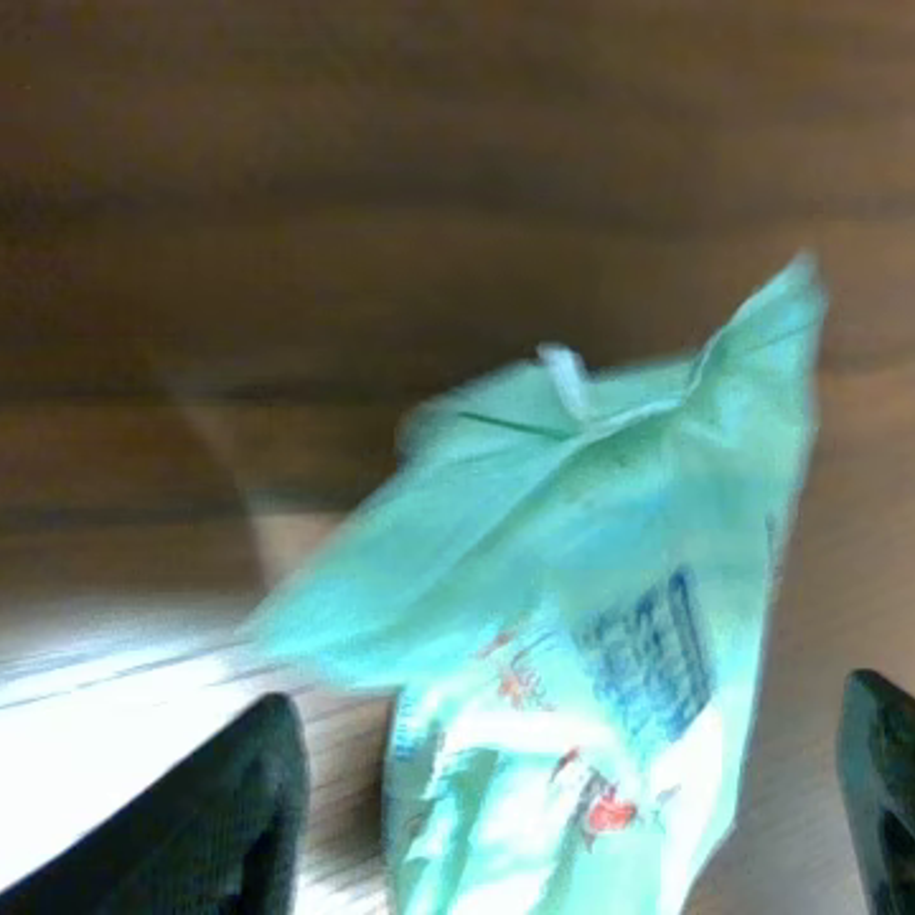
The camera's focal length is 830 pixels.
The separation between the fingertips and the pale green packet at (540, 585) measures 24 millimetres.
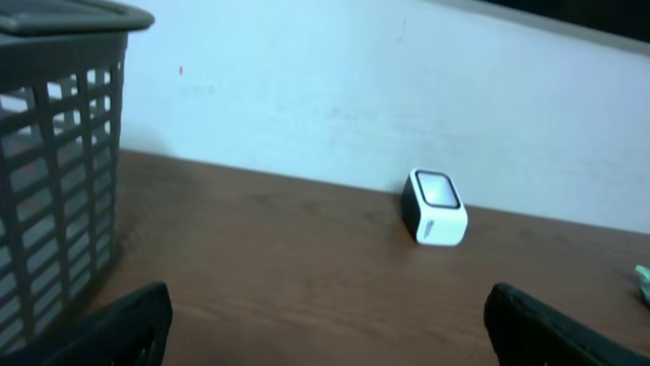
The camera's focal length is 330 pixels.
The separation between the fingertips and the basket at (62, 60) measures 222 millimetres.
